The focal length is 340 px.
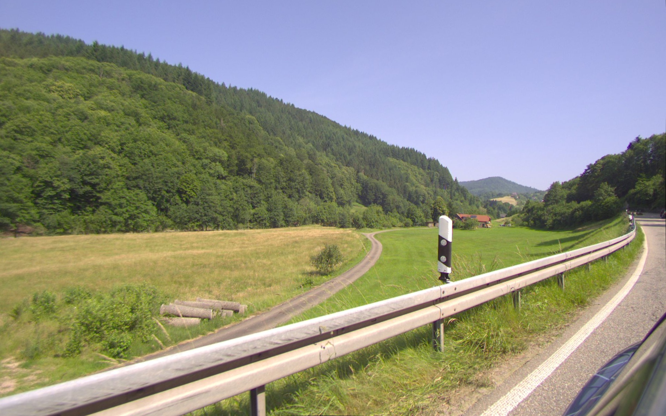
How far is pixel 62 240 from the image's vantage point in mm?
76570

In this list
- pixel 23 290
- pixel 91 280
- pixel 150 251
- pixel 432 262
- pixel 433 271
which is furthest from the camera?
pixel 150 251

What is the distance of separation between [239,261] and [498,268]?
37.9 meters

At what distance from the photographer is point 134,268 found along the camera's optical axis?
4511cm

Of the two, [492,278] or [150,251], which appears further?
[150,251]

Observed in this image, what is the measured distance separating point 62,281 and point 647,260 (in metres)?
47.5

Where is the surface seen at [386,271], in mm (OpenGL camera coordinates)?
(8788, -9878, -52173)

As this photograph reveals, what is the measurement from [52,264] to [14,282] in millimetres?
12796

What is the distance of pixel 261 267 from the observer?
53.4 metres

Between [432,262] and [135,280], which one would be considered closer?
[135,280]

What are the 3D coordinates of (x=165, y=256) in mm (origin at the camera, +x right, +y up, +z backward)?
(-25664, -7971, -54129)

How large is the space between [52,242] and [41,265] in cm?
2908

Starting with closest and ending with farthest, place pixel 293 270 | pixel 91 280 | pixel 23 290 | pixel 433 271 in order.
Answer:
pixel 23 290
pixel 91 280
pixel 433 271
pixel 293 270

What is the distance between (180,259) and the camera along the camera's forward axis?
176ft

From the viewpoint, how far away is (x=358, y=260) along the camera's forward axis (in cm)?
6538

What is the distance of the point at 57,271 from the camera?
4154cm

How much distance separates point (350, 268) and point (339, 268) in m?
2.42

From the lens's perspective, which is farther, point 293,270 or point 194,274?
point 293,270

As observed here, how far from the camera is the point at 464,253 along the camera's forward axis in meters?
75.4

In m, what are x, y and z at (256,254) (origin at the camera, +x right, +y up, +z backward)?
(-12.90, -8.76, -61.84)

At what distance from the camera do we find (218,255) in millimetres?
58087

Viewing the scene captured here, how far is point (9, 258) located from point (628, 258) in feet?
250

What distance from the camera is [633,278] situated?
25.1ft
